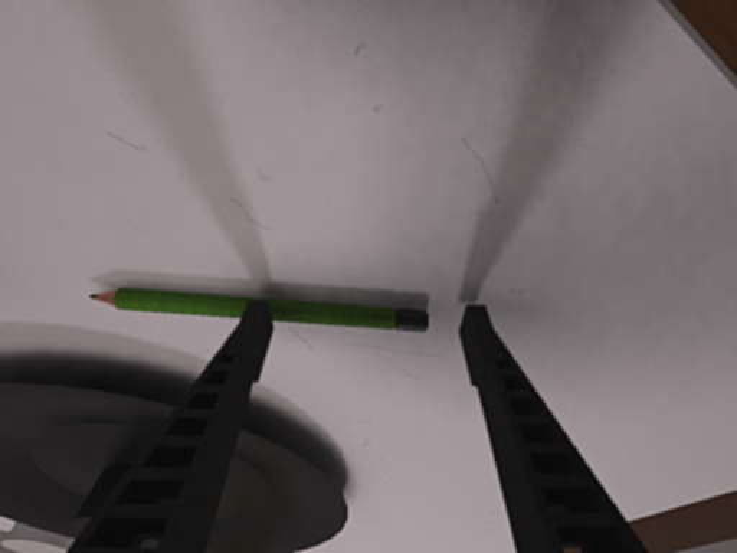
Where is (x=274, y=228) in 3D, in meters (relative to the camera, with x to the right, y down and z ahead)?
(-0.029, -0.015, 0.104)

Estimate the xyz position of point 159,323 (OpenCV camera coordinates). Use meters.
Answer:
(-0.083, 0.018, 0.132)

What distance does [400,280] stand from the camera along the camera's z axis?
0.376ft

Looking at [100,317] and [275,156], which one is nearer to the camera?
[275,156]

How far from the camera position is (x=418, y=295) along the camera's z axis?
0.12 metres

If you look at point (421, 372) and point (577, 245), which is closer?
point (577, 245)

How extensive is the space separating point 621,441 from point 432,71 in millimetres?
204

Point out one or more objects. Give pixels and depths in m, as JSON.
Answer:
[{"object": "pen", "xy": [277, 308], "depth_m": 0.116}, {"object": "cap", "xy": [35, 540], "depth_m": 0.266}, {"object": "plate", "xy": [85, 442], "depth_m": 0.188}]

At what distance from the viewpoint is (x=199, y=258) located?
11.2 centimetres

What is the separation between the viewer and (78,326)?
0.13 metres

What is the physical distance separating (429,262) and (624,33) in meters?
0.07

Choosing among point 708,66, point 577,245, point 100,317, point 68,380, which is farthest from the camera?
point 68,380

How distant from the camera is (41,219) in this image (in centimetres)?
10.5

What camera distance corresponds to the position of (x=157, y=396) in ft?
0.54

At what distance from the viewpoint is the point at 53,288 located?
122mm

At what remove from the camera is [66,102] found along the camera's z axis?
0.275 feet

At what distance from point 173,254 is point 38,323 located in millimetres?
76

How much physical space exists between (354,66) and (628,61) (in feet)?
0.20
